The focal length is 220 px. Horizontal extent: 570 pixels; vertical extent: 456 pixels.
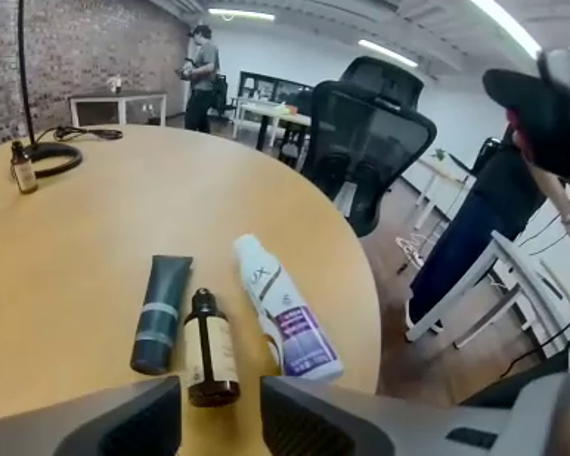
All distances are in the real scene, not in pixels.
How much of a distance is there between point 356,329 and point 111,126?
2.858 ft

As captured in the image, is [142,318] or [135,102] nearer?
[142,318]

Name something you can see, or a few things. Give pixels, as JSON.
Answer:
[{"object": "small brown glass bottle", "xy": [211, 354]}]

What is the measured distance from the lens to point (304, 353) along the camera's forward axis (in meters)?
0.125

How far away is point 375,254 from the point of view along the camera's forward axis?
205.2cm

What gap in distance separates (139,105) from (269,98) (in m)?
2.946

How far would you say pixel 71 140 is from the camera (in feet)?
1.327

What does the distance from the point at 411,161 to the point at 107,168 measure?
1.107 metres

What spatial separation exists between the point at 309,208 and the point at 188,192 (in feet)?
0.657

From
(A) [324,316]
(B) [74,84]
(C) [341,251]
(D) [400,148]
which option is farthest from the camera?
(B) [74,84]

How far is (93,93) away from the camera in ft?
6.477

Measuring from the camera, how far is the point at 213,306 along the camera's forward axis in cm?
14.3

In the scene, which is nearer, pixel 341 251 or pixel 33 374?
pixel 33 374

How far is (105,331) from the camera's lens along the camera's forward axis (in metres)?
0.113

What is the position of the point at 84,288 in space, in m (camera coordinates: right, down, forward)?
(-0.164, 0.047, 0.131)

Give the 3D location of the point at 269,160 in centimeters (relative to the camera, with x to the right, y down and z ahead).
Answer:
(-3.6, -17.6, 58.1)

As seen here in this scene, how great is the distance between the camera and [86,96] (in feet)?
5.890

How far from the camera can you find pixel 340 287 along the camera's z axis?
0.244m
